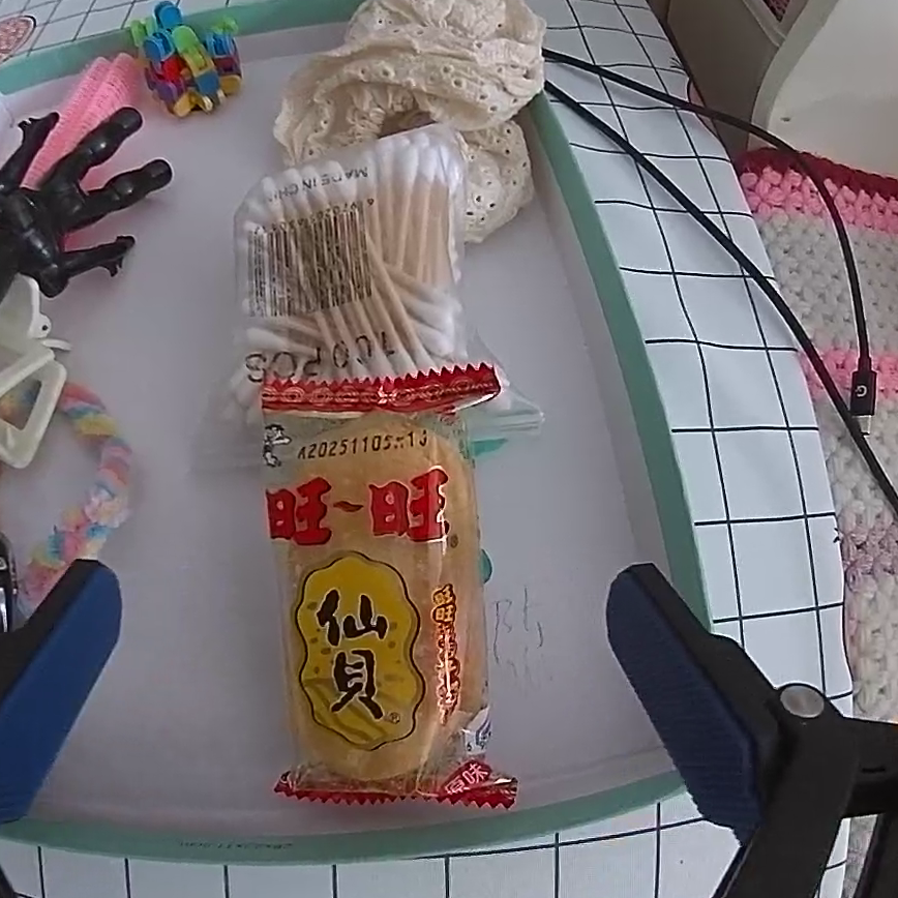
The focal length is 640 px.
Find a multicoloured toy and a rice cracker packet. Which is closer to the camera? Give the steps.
Multicoloured toy: pixel (188, 72), depth ~ 22.2 cm
Rice cracker packet: pixel (372, 507), depth ~ 12.7 cm
Comparison: 12.7 < 22.2
Closer: rice cracker packet
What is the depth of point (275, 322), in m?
0.16
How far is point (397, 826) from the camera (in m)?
0.13
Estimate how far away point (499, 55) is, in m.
0.18
